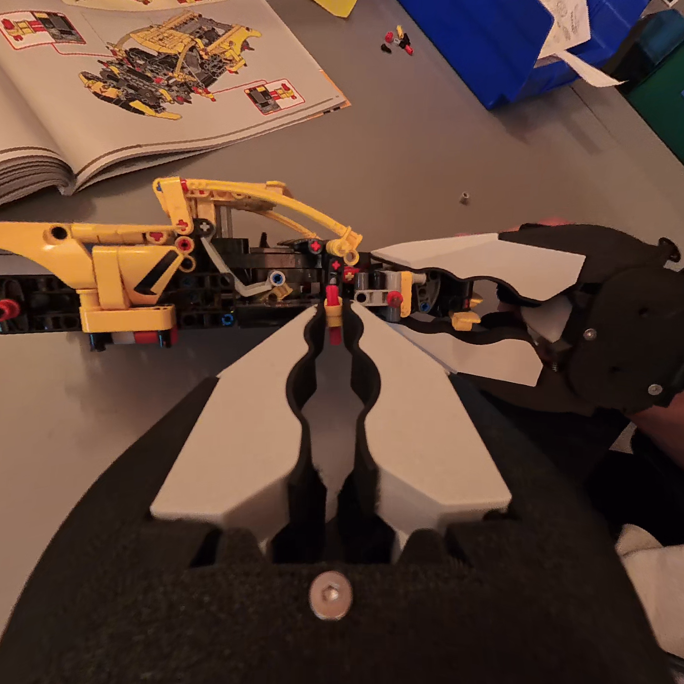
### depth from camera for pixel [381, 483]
around 7.1 centimeters

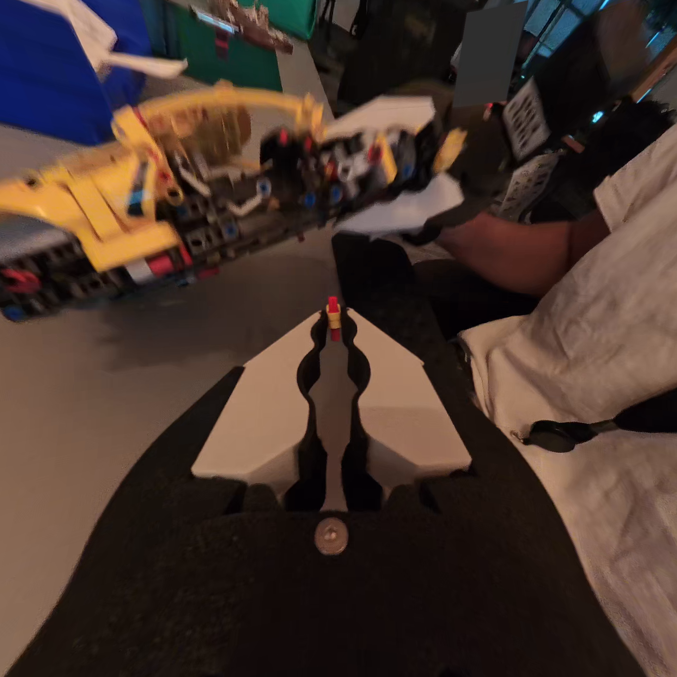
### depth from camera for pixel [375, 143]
around 15.2 centimeters

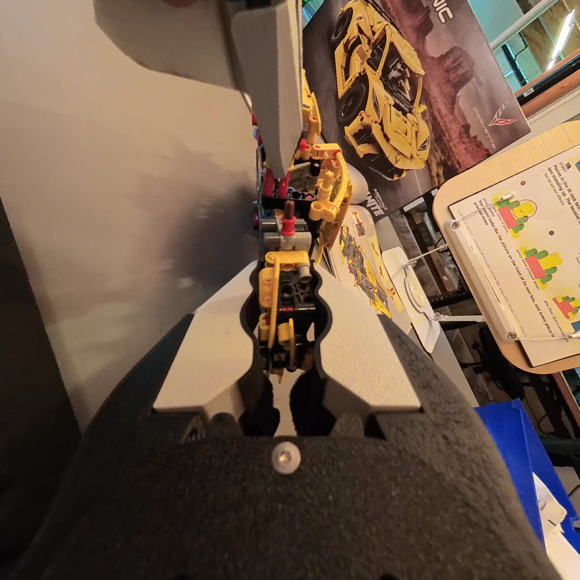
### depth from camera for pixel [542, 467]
around 41.4 centimeters

